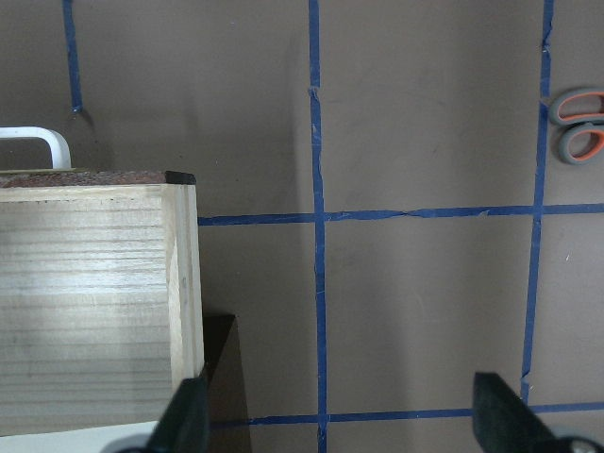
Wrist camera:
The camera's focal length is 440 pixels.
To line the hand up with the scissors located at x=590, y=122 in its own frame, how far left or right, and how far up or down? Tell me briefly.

Shift 289 millimetres to the right and 134 millimetres up.

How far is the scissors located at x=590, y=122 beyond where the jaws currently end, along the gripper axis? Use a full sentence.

To be level with the scissors located at x=590, y=122, the gripper must still advance 317 millimetres.

